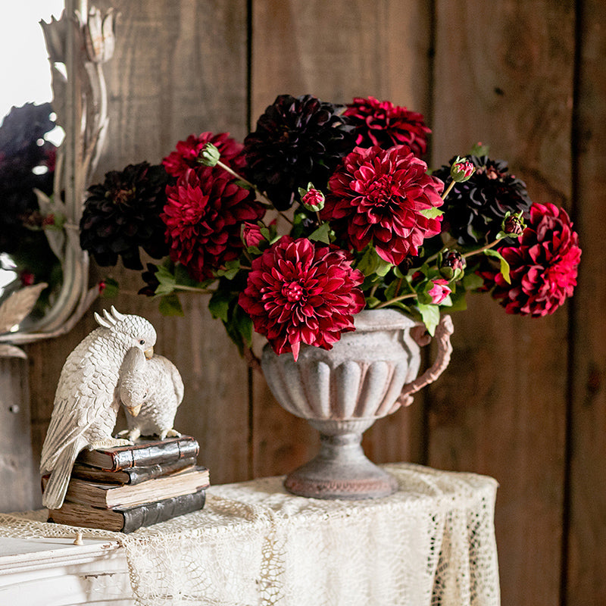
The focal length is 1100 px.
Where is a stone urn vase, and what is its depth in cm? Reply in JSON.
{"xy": [352, 397], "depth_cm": 110.1}
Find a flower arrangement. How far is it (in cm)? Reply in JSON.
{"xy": [330, 227], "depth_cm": 103.5}
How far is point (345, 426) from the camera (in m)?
1.140
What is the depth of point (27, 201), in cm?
116.4
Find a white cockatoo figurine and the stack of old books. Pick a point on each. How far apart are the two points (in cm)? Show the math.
White cockatoo figurine: at (90, 397), depth ≈ 102.0 cm
Stack of old books: at (133, 485), depth ≈ 101.8 cm
Difference in the image plane ≈ 9.1 cm
Depth difference = 102.0 − 101.8 = 0.2 cm
Total distance = √(difference in the image plane² + depth difference²) = √(9.1² + 0.2²) = 9.1 cm
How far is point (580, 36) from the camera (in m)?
1.392
